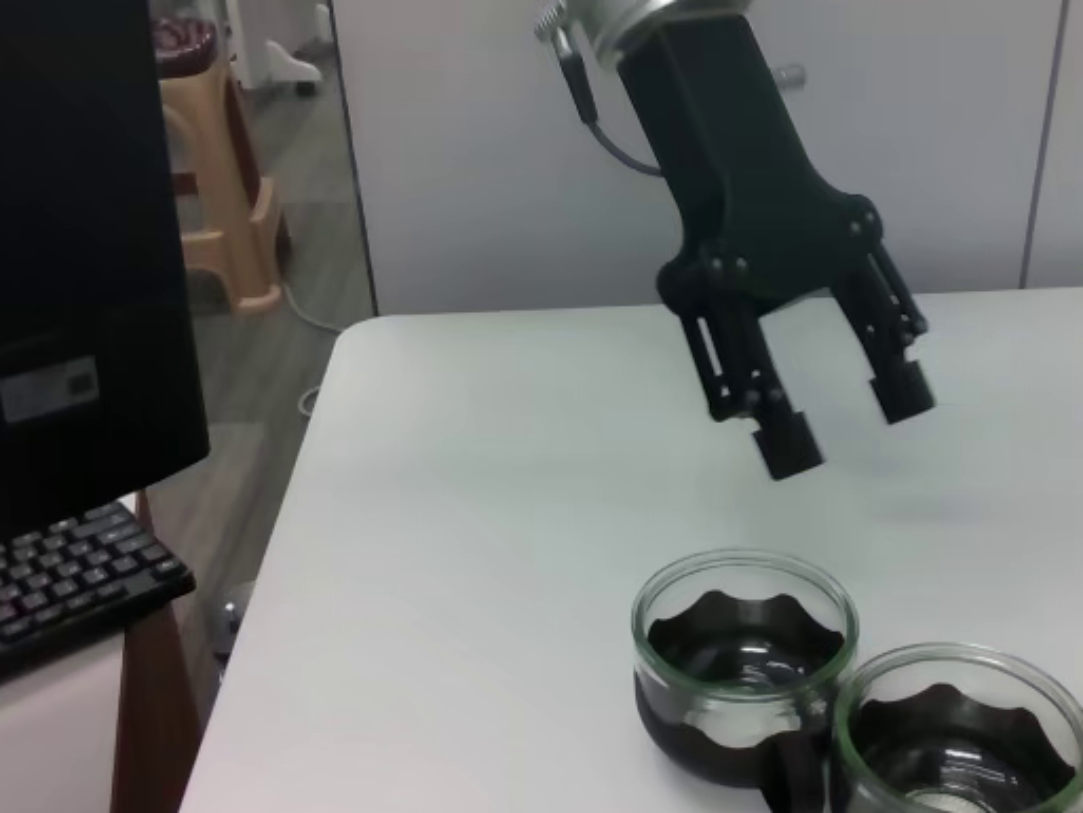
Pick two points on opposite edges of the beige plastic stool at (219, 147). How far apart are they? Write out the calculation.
Real size ≈ 54.5 cm
Endpoints: (201, 22), (244, 312)
Apparent size = √((244 − 201)² + (312 − 22)²) = 293 px
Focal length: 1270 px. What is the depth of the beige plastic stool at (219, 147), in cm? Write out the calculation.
Distance = focal length × real size / apparent size = 1270 × 54.5 / 293 = 236.2 cm
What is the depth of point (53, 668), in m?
0.77
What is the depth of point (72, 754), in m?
0.71
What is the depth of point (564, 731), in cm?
44.0
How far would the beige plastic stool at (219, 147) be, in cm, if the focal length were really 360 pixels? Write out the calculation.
Distance = focal length × real size / apparent size = 360 × 54.5 / 293 = 67.0 cm
